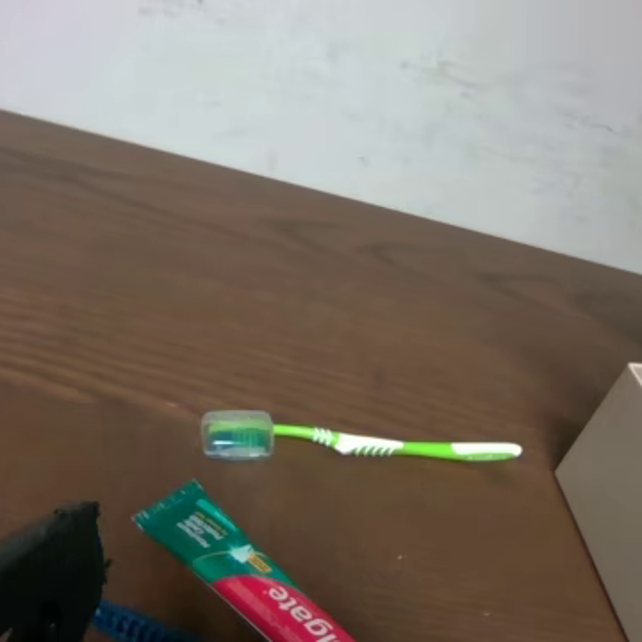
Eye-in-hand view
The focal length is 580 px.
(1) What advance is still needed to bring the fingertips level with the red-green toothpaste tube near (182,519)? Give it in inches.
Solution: roughly 4.8 inches
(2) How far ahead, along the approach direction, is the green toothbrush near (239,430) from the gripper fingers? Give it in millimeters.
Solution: roughly 180 millimeters
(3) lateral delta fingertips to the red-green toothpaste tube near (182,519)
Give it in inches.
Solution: 3.3 inches left
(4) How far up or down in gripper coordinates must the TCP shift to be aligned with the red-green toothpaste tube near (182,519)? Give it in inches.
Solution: 4.8 inches down
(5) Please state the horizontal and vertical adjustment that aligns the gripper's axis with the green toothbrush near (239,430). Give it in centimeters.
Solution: 6.8 centimeters left and 11.5 centimeters down
